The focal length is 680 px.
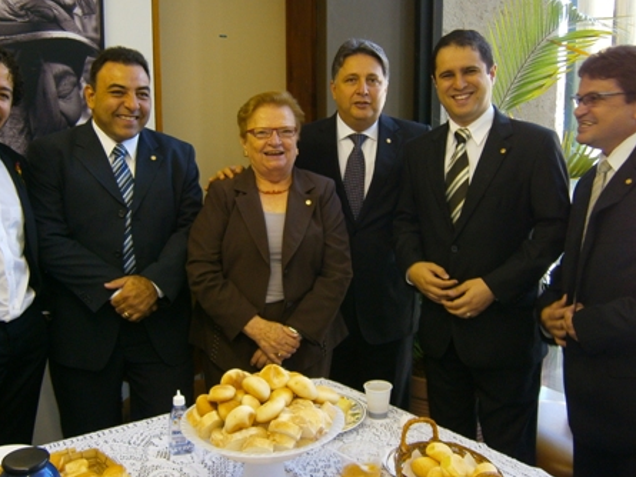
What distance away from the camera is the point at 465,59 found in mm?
2384

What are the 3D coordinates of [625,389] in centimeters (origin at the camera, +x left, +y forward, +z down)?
(-87, 196, 43)

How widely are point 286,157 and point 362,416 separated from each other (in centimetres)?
98

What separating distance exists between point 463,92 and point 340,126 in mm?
567

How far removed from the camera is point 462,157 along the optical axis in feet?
7.97

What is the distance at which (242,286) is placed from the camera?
2.38 metres

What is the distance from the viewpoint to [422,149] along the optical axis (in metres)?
2.53

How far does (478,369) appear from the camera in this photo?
239 cm

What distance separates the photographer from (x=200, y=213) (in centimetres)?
250

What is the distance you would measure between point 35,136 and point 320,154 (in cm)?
128

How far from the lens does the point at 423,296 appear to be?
2.52m

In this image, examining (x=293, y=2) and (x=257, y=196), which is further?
(x=293, y=2)

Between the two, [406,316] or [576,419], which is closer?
[576,419]

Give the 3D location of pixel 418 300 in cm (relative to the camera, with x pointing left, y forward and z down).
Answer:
(-47, 326, 29)

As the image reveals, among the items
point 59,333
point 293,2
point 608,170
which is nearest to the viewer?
point 608,170

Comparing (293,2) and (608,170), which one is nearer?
(608,170)

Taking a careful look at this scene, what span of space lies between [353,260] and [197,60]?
5.27ft

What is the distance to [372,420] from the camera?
187 centimetres

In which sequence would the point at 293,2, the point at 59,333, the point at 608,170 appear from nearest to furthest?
the point at 608,170 → the point at 59,333 → the point at 293,2

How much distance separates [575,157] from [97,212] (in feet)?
7.07

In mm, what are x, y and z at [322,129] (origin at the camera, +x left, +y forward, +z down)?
(-17, 2820, -454)

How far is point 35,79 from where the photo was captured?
2917 millimetres

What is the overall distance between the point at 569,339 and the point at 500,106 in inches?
64.0
